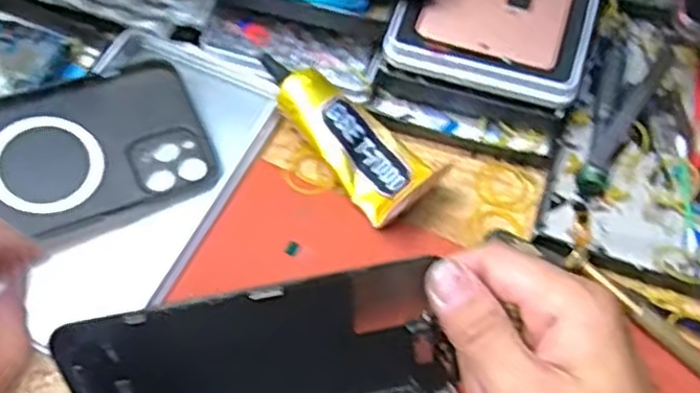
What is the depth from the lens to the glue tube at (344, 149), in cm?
37.9
